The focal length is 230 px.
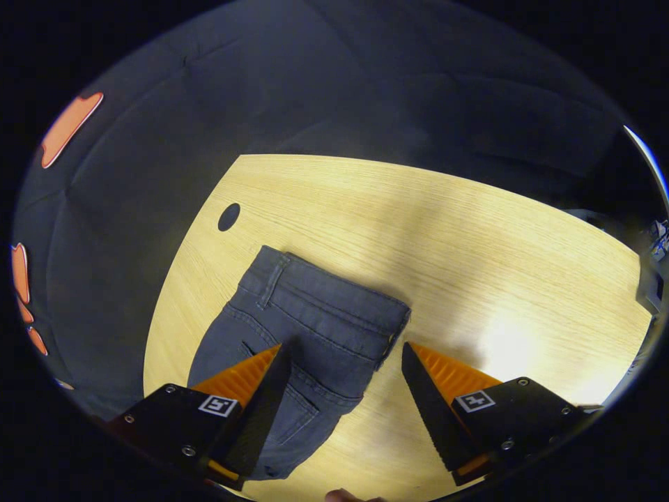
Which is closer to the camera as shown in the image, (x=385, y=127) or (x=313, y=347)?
(x=313, y=347)

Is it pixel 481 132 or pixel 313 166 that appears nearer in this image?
pixel 313 166

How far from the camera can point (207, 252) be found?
1.077ft

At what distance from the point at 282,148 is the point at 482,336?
1.889 ft

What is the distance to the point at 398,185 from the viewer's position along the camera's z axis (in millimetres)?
220

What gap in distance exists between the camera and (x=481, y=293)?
0.468 ft

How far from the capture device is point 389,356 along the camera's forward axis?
0.15m

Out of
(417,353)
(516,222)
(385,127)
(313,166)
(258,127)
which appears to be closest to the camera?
(417,353)

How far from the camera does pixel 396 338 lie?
151 mm

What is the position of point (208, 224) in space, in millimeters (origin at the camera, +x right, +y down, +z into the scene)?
(-237, -57, 369)

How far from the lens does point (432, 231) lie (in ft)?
0.60

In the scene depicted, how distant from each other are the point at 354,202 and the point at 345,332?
15.0 cm

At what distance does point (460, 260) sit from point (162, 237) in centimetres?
52.5

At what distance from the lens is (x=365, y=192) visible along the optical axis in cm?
23.5

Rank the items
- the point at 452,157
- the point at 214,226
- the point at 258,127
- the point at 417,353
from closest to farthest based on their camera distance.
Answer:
the point at 417,353
the point at 214,226
the point at 258,127
the point at 452,157

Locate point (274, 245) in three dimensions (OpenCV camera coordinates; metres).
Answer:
(-0.071, -0.008, 0.259)

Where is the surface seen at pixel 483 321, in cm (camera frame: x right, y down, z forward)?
(11.2, 5.9, 13.3)

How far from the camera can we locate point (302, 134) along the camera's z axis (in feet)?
1.61

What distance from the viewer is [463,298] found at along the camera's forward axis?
148mm

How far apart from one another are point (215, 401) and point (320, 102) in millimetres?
589

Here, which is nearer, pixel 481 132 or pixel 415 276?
pixel 415 276

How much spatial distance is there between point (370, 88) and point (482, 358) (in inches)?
23.40

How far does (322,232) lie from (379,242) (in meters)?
0.07
